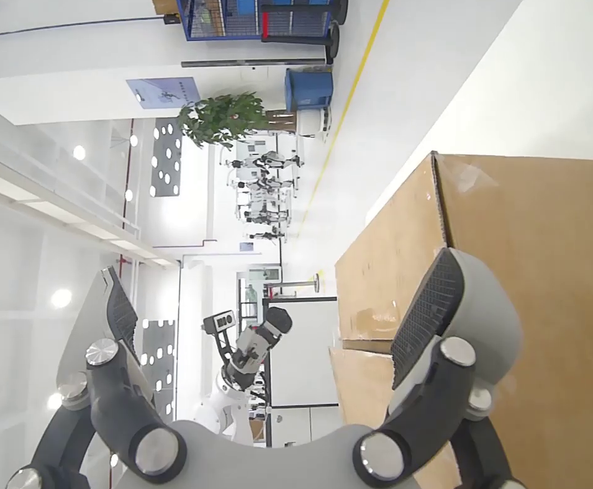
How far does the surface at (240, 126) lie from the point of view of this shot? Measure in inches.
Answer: 131 inches
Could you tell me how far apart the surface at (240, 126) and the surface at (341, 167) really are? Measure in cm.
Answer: 123 centimetres
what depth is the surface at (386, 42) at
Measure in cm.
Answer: 212 centimetres
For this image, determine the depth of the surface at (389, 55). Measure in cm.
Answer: 208 centimetres
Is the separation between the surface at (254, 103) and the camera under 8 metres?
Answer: yes
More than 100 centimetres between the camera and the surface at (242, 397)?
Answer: no
